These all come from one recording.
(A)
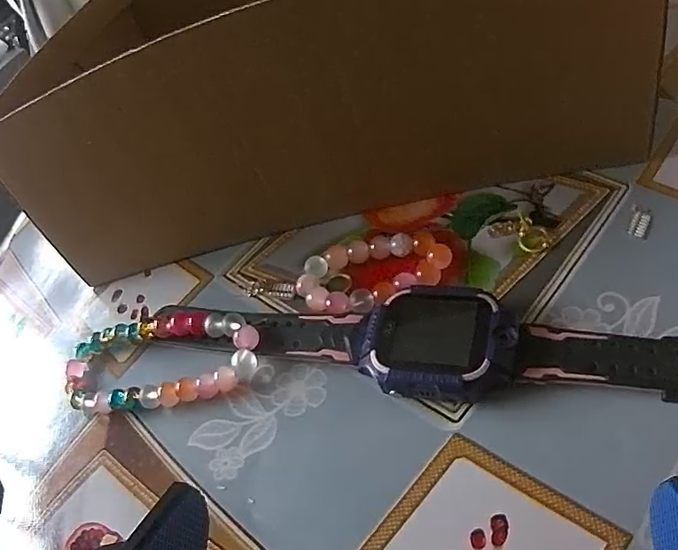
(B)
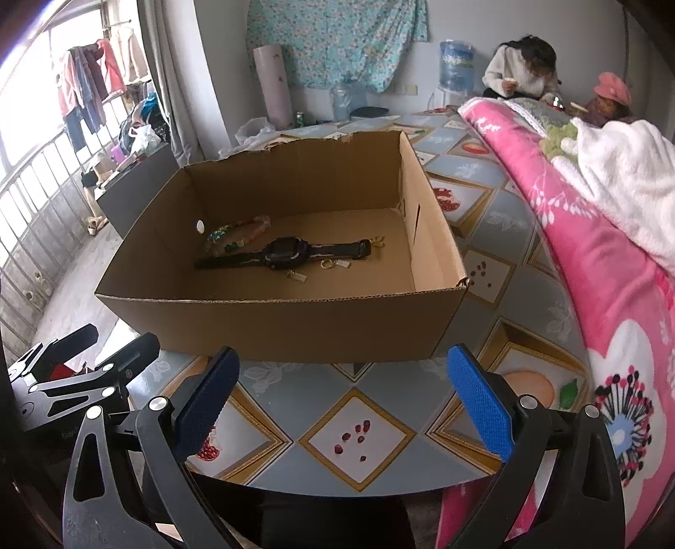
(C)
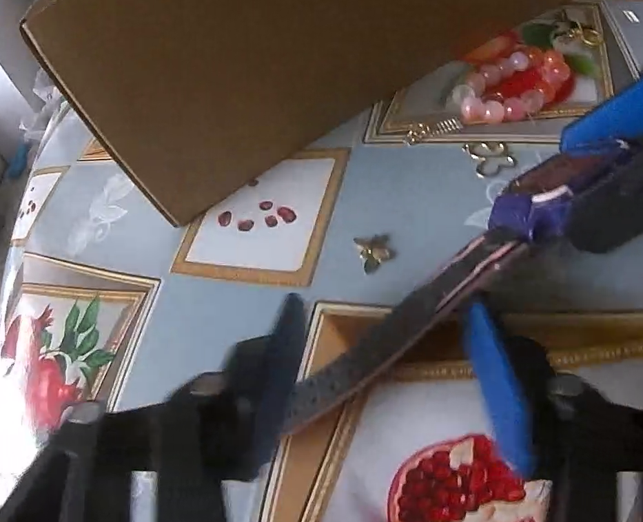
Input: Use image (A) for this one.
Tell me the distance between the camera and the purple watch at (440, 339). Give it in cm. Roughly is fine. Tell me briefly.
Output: Its depth is about 17 centimeters.
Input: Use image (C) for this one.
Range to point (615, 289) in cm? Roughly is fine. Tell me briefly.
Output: Approximately 11 centimeters.
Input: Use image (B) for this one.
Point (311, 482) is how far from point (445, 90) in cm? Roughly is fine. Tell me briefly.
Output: It's about 198 centimeters.
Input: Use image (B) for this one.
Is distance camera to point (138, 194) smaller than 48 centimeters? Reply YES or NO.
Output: NO
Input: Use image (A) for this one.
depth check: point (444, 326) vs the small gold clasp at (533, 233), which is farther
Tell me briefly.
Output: The small gold clasp at (533, 233) is more distant.
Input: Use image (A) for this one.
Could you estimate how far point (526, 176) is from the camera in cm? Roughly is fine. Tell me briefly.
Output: That's 22 centimeters.
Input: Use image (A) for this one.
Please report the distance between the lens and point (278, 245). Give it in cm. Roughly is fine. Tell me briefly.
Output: Somewhere near 24 centimeters.
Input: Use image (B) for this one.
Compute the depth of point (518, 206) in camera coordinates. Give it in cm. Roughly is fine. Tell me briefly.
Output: Depth: 30 centimeters.
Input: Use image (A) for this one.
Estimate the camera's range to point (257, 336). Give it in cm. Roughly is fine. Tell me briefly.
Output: The depth is 20 centimeters.
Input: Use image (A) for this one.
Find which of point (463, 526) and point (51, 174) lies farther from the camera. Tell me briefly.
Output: Farther: point (51, 174)
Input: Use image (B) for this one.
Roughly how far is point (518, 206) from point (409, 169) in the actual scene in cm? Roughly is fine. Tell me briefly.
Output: approx 19 centimeters
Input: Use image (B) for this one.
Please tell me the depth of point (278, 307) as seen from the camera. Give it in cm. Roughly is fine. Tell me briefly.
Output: Approximately 13 centimeters.
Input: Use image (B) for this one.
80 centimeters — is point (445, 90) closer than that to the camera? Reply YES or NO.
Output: NO
